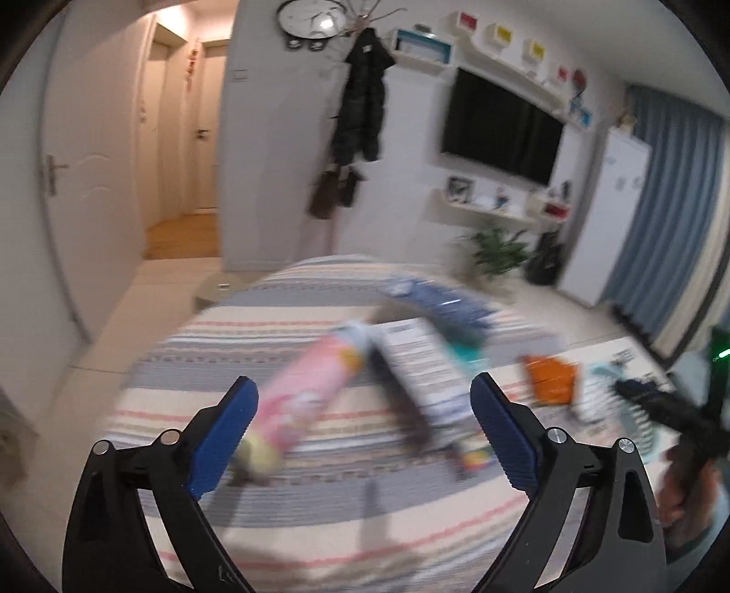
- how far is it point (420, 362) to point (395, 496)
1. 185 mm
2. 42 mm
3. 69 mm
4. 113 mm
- 4
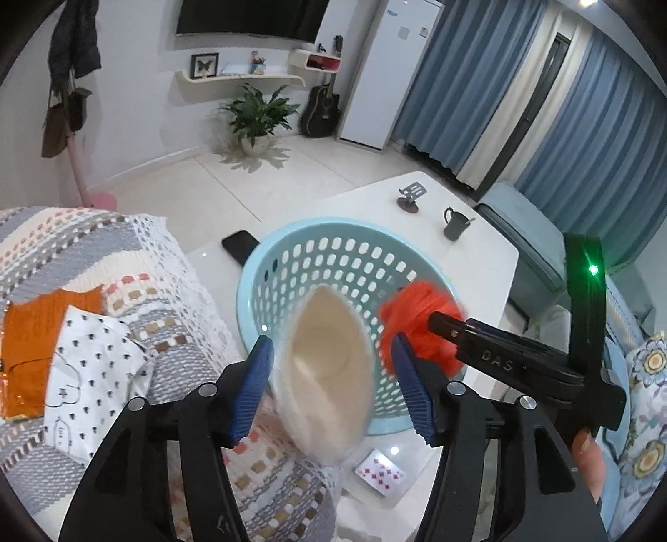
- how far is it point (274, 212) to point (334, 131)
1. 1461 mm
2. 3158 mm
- 1
